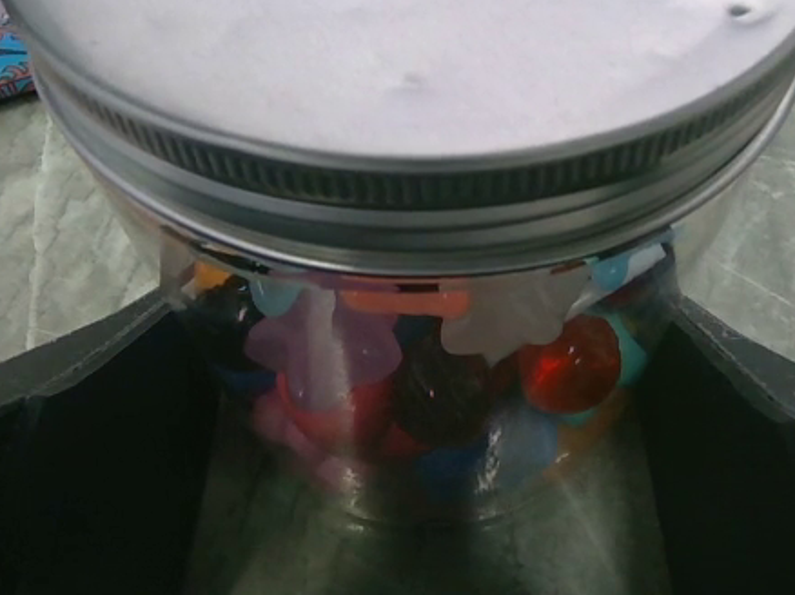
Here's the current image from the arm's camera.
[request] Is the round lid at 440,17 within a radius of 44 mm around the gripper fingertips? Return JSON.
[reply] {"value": false}
